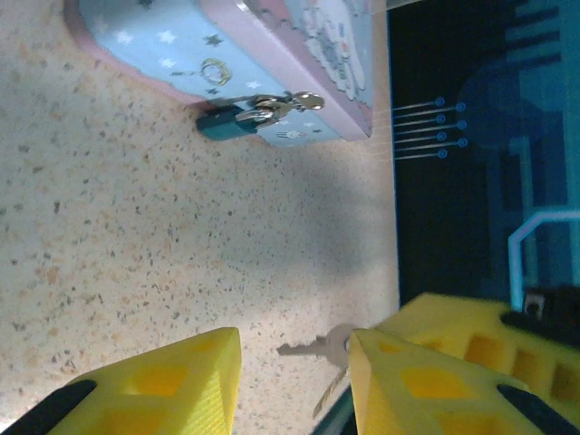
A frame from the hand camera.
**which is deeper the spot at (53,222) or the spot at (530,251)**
the spot at (530,251)

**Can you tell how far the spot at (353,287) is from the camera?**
about 17.3 in

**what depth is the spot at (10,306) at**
about 4.4 in

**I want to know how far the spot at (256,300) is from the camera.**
about 9.5 in

